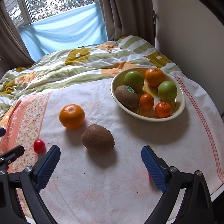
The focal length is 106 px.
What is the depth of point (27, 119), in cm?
29.2
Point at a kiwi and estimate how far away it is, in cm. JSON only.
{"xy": [97, 138], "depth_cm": 18.0}
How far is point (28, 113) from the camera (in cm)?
30.8
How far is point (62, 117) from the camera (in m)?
0.22
